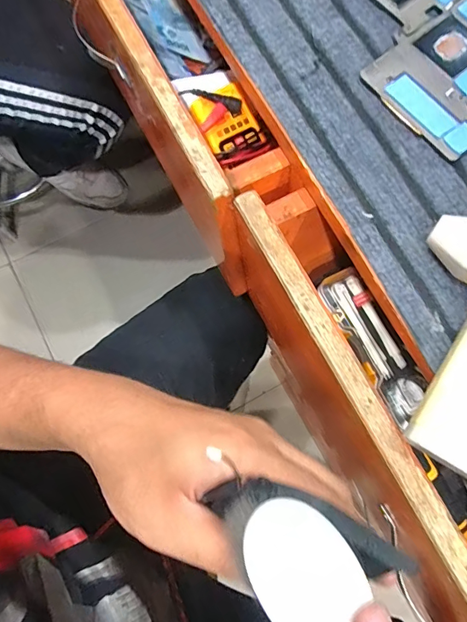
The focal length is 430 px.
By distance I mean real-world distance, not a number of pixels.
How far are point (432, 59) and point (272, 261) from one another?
19.4cm

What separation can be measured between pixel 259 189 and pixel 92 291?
2.989 ft

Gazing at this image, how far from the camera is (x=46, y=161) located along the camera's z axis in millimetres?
810

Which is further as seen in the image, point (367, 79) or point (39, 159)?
point (39, 159)

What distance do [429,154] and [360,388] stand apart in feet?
0.56

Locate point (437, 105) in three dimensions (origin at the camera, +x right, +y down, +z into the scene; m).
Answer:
(0.146, -0.143, 0.304)

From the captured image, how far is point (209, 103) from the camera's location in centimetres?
42.2

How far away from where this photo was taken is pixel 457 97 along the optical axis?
305mm

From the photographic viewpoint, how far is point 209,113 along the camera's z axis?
420 millimetres

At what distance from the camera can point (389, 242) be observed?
0.28 metres

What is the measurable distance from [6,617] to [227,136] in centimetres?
40.4

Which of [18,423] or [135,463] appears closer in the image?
[135,463]

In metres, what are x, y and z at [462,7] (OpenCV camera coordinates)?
(0.174, -0.226, 0.328)

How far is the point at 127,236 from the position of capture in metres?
1.18

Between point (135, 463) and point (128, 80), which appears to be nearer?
point (135, 463)

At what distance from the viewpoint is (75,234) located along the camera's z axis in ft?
3.93

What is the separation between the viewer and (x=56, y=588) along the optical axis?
270mm

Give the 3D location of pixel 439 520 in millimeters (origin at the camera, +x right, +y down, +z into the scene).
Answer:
(120, 121, 231)

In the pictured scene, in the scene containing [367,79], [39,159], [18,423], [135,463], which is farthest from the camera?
[39,159]

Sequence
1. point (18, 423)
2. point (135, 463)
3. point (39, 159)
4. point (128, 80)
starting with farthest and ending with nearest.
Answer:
point (39, 159)
point (128, 80)
point (18, 423)
point (135, 463)

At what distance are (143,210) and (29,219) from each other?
30.1cm

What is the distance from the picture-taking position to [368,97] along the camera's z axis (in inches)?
12.52

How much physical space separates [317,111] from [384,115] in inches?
1.90
